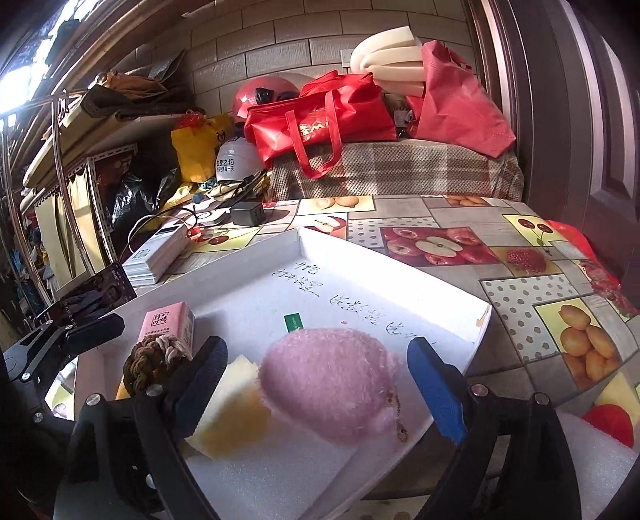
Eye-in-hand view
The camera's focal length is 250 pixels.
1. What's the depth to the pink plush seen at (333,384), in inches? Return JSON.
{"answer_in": 4.0}
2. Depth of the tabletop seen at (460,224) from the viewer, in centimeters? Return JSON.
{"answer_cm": 37.2}
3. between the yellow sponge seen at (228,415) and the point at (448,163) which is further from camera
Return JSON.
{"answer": "point at (448,163)"}
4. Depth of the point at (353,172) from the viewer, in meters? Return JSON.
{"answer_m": 0.609}
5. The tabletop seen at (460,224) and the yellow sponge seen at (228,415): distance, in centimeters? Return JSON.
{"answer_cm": 42.7}
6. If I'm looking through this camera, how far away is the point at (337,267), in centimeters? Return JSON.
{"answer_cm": 27.9}
